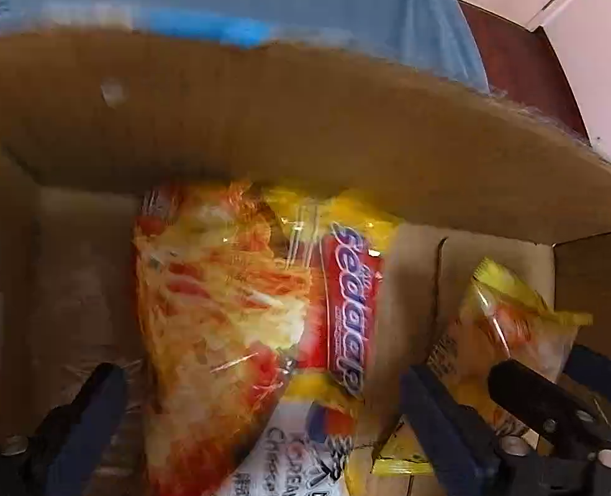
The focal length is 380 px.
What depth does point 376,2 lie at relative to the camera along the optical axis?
63.7 cm

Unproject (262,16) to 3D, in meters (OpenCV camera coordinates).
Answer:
(-0.065, -0.408, 0.580)

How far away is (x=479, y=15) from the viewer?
1400 millimetres

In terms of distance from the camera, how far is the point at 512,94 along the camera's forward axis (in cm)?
133.3

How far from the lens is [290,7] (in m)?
0.596

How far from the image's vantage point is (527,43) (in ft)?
4.867

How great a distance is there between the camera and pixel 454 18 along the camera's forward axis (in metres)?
0.695

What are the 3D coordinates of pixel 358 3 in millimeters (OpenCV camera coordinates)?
(116, -472, 627)

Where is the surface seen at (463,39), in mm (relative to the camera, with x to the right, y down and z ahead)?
(355, -448, 690)

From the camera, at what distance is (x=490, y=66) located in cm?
132.7

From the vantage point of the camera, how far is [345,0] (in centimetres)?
62.2

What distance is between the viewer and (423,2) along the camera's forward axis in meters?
0.664
